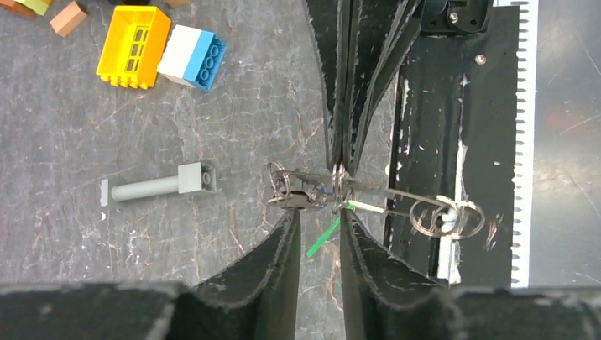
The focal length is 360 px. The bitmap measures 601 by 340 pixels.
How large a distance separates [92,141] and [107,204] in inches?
4.45

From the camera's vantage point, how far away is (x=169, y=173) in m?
0.454

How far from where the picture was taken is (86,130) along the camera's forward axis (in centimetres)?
50.8

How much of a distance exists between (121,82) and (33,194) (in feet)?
0.650

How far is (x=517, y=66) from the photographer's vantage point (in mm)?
350

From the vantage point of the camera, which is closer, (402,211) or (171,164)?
(402,211)

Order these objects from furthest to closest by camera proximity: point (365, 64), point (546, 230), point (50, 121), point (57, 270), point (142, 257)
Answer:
point (50, 121)
point (57, 270)
point (142, 257)
point (546, 230)
point (365, 64)

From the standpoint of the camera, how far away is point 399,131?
1.240 ft

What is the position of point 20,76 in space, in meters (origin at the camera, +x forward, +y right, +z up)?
(0.567, -0.418, 0.140)

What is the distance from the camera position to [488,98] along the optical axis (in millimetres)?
353

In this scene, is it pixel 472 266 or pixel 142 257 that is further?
pixel 142 257

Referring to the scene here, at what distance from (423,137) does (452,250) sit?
116 millimetres

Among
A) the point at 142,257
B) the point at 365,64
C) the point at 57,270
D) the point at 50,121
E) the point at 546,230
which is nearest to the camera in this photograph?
the point at 365,64

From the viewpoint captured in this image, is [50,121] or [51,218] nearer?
[51,218]

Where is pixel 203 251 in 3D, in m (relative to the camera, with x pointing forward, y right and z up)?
(0.419, -0.109, -0.092)

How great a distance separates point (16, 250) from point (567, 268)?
0.645 m

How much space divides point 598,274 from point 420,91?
0.233 meters

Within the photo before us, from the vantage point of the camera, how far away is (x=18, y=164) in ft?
1.746

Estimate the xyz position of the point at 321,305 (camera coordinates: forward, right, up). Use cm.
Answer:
(36.8, 2.1, -13.8)

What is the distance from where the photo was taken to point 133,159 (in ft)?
1.556

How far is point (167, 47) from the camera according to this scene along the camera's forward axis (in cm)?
45.1

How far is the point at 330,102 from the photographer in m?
0.133

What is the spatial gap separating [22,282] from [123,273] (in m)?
0.157
